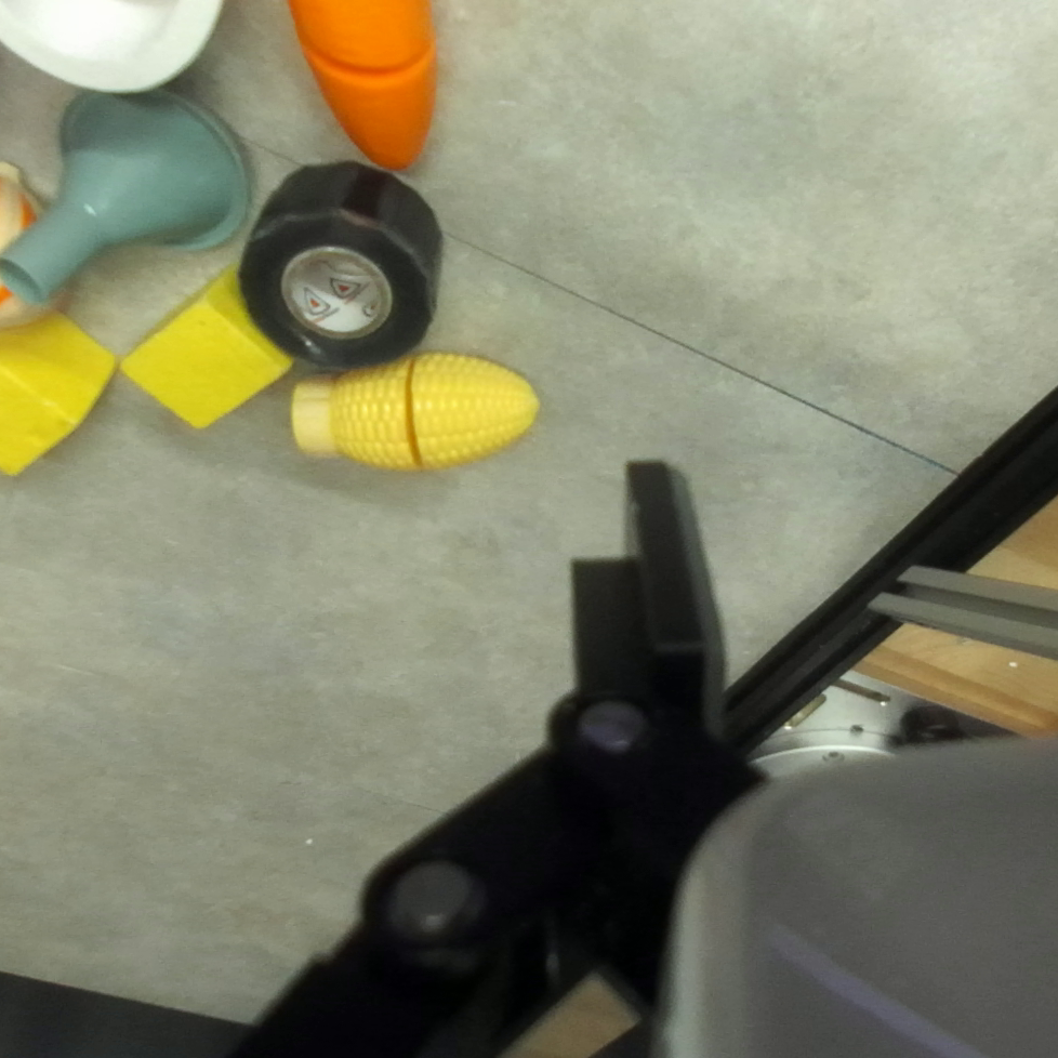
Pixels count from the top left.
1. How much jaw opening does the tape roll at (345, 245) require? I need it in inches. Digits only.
2.1
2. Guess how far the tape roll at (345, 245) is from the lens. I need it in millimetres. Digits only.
324
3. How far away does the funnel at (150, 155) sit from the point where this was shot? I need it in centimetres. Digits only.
32.3
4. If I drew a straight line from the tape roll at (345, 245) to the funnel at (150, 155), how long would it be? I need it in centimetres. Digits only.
5.9
